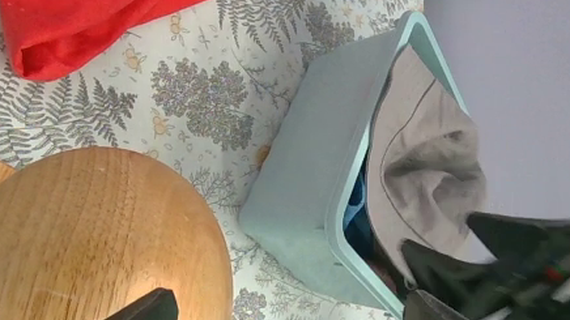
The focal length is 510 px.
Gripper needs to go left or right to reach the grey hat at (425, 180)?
right

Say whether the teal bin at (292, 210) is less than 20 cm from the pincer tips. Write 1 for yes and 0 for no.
0

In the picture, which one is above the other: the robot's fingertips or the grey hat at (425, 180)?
the grey hat at (425, 180)

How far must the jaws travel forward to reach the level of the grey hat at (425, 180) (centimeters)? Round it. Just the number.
30

